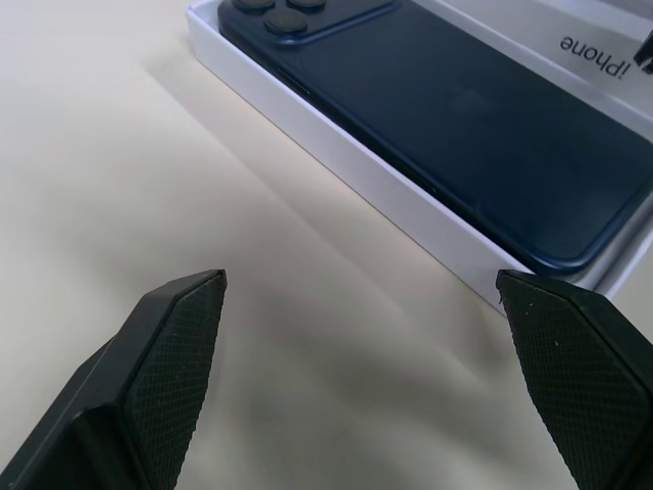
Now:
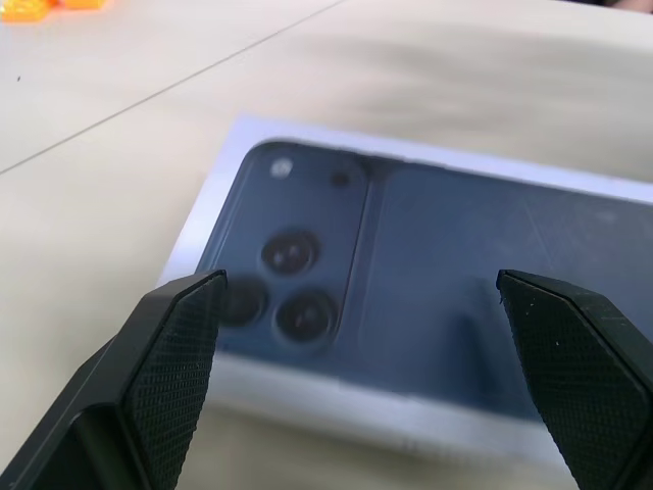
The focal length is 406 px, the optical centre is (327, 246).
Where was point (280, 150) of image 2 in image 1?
out of view
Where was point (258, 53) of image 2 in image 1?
out of view
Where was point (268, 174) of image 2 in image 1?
out of view
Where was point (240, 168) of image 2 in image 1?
out of view
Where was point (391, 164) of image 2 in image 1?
out of view
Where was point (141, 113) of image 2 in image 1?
out of view
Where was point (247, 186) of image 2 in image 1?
out of view
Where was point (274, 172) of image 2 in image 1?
out of view
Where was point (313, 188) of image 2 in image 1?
out of view
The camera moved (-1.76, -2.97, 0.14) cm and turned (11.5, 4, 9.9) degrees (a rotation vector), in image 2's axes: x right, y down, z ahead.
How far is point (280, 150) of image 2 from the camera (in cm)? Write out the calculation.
Same point in image 1: out of view, so can't triangulate
Depth ~ 13.6 cm
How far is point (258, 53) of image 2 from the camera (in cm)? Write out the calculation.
Same point in image 1: out of view, so can't triangulate
Depth ~ 29.6 cm
